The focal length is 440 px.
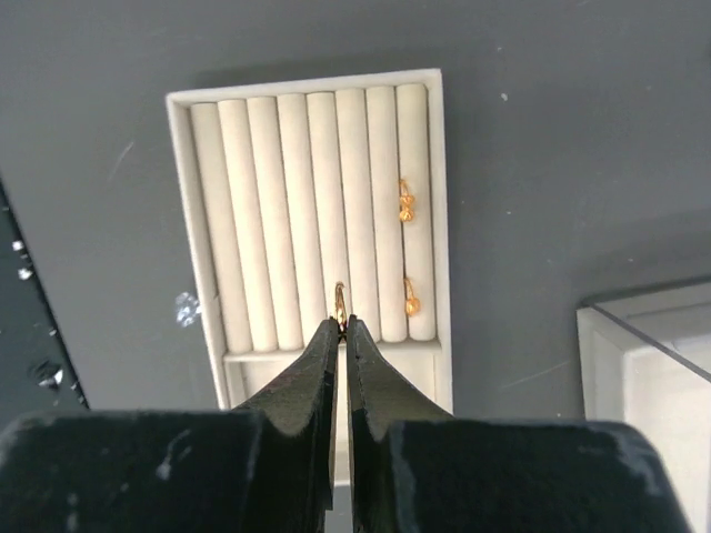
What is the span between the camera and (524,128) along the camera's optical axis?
0.238m

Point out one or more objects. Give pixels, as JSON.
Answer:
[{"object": "held ring", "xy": [340, 298]}]

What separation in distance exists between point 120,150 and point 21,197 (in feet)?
0.215

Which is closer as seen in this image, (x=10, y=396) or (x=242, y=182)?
(x=242, y=182)

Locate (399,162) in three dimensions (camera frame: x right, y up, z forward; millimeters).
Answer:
(23, 57, 229)

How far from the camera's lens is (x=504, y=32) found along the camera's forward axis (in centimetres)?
22.6

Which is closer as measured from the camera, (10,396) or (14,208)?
(14,208)

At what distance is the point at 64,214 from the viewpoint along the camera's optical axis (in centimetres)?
24.8

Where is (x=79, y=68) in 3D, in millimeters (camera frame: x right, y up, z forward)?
(-147, 108, 229)

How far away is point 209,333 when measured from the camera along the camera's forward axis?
0.778ft

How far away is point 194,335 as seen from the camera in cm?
26.7

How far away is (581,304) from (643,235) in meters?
0.053

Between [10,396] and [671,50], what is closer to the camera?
[671,50]

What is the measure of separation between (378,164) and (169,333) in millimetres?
162

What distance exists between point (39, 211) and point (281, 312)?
5.97 inches

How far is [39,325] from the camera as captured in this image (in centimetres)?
26.3

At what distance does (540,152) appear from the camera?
241 millimetres

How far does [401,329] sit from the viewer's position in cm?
24.9
